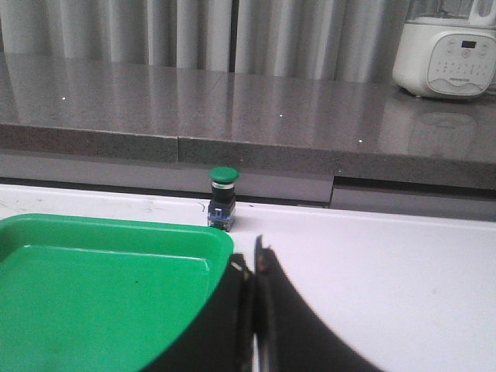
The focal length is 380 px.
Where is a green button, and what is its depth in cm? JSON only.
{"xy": [225, 174], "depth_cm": 47.1}
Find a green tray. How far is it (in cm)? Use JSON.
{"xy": [98, 294], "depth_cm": 36.8}
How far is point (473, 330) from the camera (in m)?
0.363
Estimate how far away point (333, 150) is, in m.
0.523
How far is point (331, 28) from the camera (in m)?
1.046
